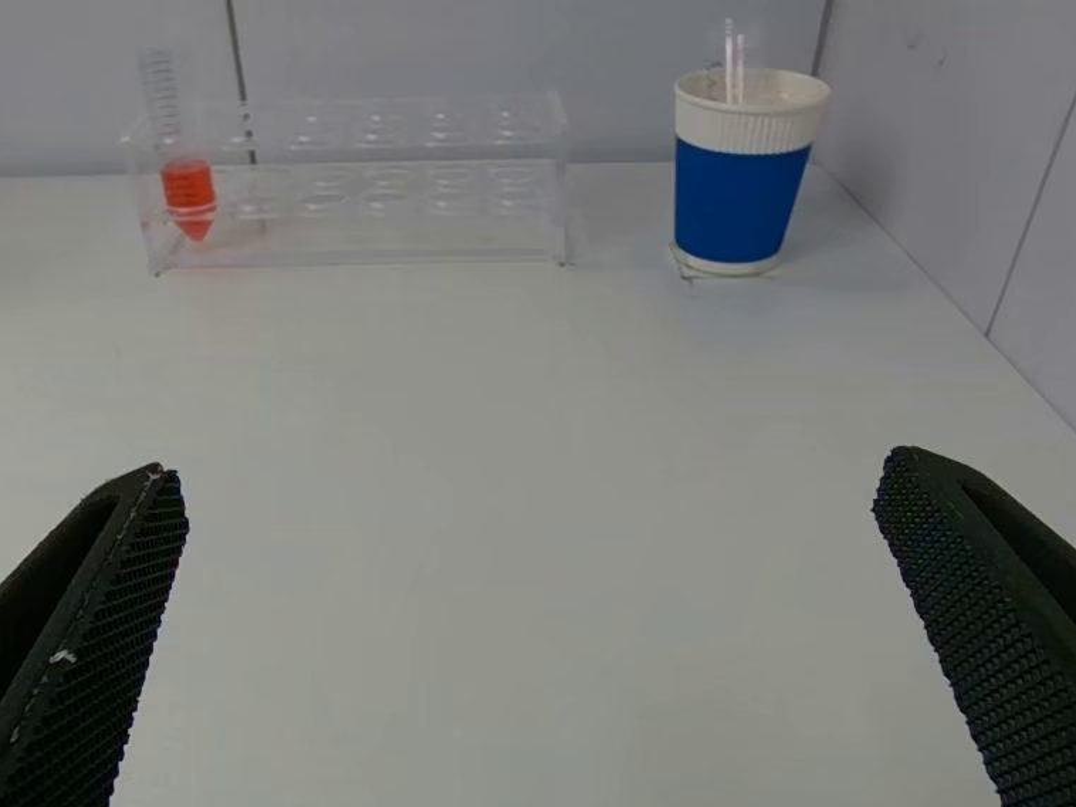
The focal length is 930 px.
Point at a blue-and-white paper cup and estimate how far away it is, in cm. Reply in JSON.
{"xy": [740, 139], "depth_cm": 45.1}
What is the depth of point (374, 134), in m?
0.659
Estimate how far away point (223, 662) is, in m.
0.291
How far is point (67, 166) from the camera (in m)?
0.668
